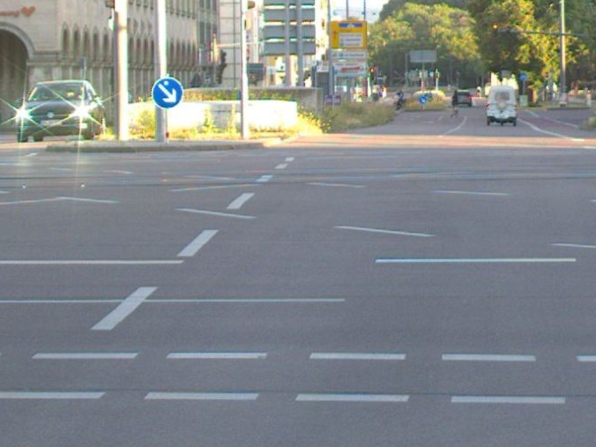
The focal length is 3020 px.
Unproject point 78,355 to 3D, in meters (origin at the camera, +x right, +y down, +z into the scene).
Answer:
(-1.18, 0.71, 16.43)

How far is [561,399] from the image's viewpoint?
47.3 ft

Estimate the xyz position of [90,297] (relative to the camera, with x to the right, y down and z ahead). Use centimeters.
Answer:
(-137, 49, 2010)

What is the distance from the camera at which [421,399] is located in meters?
14.3

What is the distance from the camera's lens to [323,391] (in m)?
14.7

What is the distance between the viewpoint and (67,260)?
2384 centimetres

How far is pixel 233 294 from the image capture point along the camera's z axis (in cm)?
2017

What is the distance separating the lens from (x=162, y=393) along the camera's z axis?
48.0 feet

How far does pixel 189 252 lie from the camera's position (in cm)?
2460

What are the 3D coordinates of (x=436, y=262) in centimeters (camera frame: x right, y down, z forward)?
(106, 30, 2316)

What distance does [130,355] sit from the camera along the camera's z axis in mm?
16445

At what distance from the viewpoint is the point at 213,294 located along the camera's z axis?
66.1 feet
